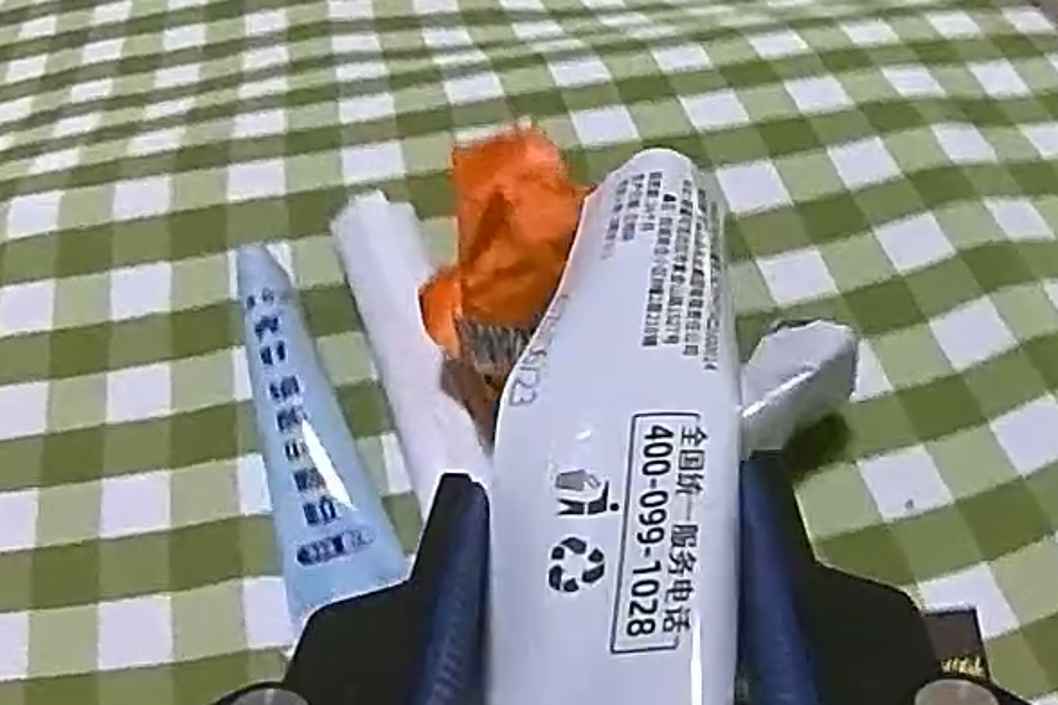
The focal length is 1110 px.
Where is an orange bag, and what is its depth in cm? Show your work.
Pixel: (515, 202)
Opposite edges: (459, 366), (535, 128)
Size in pixels = √((535 − 459)² + (366 − 128)²) = 250 px
Physical size ≈ 4.2 cm
Distance from the camera = focal length × physical size / size in pixels = 1110 × 4.2 / 250 = 18.6 cm
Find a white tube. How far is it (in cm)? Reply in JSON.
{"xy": [375, 234], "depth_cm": 22.9}
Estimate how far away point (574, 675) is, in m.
0.107
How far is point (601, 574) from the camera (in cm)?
11.3
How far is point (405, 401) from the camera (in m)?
0.203
